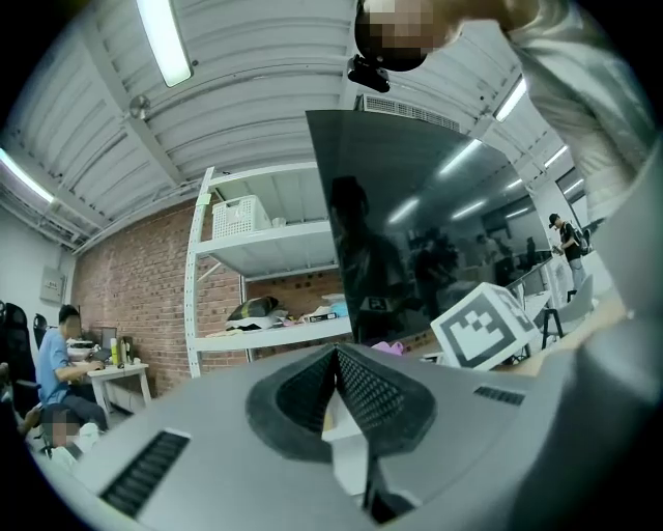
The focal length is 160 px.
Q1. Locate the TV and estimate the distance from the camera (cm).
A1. (414,228), 32.7cm

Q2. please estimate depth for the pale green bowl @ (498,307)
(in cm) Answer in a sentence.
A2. I can't find the pale green bowl in this picture.

